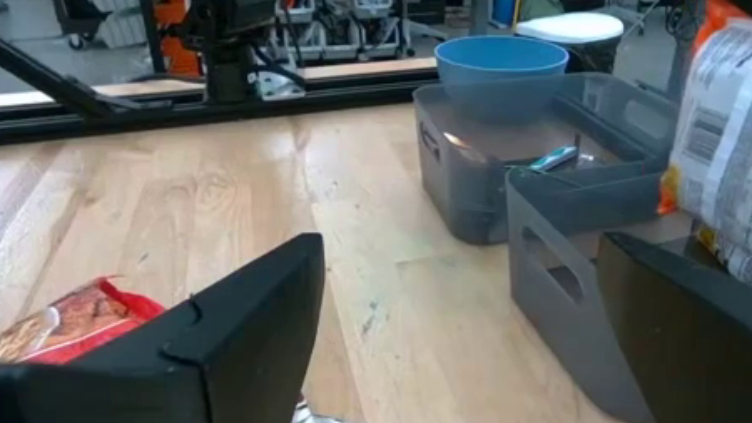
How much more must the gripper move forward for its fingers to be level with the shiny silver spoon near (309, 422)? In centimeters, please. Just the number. 10.2
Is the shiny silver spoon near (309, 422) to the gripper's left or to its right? left
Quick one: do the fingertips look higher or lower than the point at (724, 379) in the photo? higher
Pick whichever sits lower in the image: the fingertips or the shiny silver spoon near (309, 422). the shiny silver spoon near (309, 422)
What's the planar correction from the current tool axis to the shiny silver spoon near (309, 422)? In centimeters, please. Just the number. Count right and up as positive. (-5.8, -15.4)
